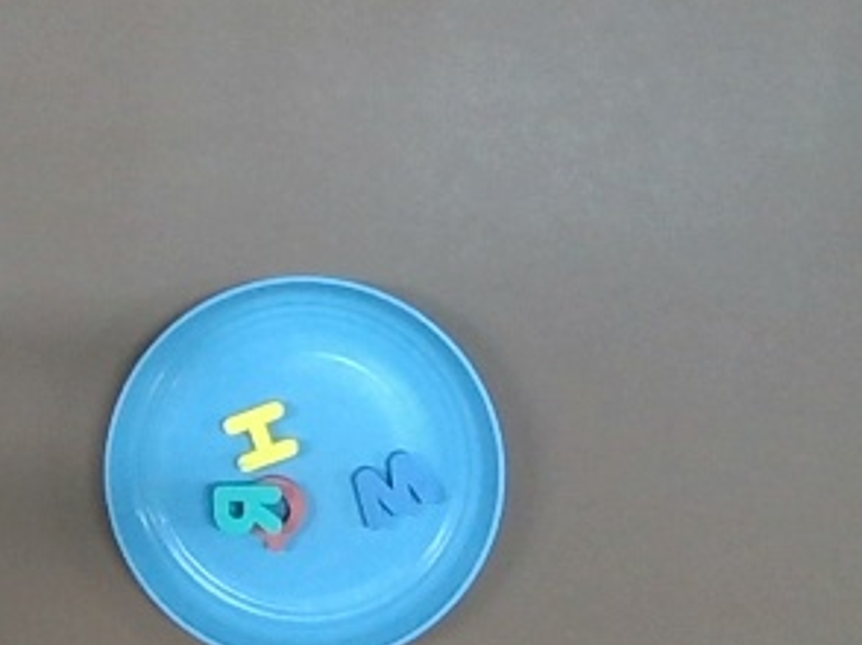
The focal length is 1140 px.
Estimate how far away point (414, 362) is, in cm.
56.6
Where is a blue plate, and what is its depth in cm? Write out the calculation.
Position in the image: (306, 444)
Edges: (107, 473), (502, 473)
Span in pixels = 502 - 107 = 395 px
Real span ≈ 19.7 cm
Depth = focal length · real span / span in pixels = 1140 · 19.7 / 395 = 56.9 cm
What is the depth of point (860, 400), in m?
0.57
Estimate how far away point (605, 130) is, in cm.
56.2
